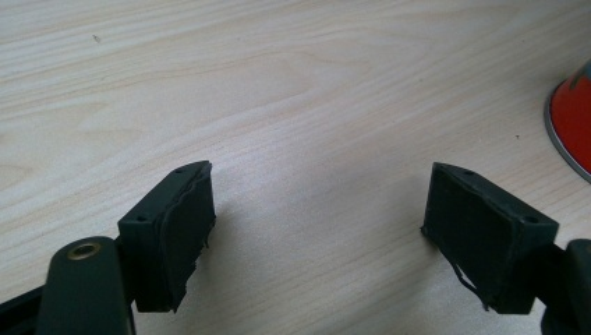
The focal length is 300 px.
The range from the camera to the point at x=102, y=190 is 112 millimetres.
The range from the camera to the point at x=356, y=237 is 104 millimetres.
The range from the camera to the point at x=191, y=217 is 76 millimetres.
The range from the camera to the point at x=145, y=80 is 139 millimetres.
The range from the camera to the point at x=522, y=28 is 157 millimetres.
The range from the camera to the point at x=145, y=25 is 158 millimetres.
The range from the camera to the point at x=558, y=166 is 117 millimetres.
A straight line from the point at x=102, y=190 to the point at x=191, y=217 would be 59 millimetres long.
